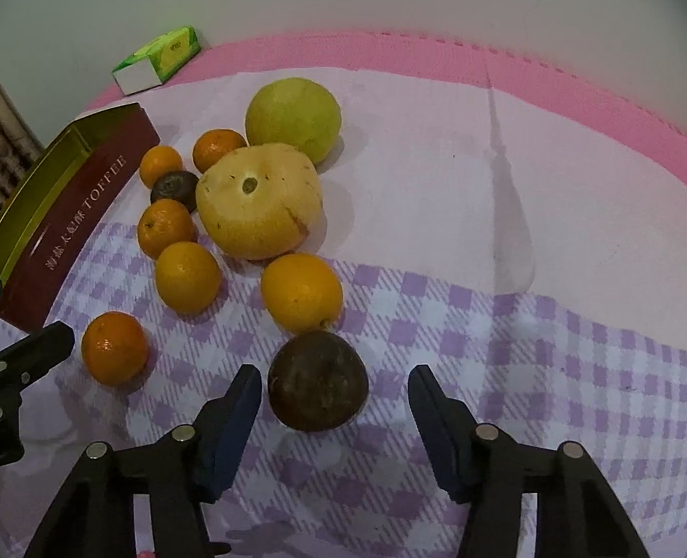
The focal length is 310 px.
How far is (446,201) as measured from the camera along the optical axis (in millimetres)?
186

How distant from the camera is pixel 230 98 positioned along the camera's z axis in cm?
28.0

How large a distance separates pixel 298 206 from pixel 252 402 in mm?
89

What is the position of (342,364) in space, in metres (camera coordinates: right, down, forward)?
(0.000, 0.034, 0.121)

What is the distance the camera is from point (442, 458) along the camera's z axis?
0.241ft

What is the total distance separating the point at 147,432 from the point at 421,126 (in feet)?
0.923

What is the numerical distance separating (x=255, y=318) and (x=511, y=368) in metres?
0.130

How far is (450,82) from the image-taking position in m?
0.267

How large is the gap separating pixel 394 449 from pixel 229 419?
78mm

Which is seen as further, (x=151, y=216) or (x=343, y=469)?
(x=151, y=216)

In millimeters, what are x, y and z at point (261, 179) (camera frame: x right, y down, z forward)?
(-40, -49, 146)

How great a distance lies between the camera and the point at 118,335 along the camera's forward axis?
13.0cm

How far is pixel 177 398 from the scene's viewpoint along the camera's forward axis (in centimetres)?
13.8

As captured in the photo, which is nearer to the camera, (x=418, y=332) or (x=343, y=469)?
(x=343, y=469)

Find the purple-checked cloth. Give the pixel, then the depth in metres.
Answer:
(565, 352), 0.127 metres

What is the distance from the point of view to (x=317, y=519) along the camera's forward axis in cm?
10.8

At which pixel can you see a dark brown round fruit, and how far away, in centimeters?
(316, 387), 11.5 centimeters

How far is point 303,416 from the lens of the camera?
0.112 metres

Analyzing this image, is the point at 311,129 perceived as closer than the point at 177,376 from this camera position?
No
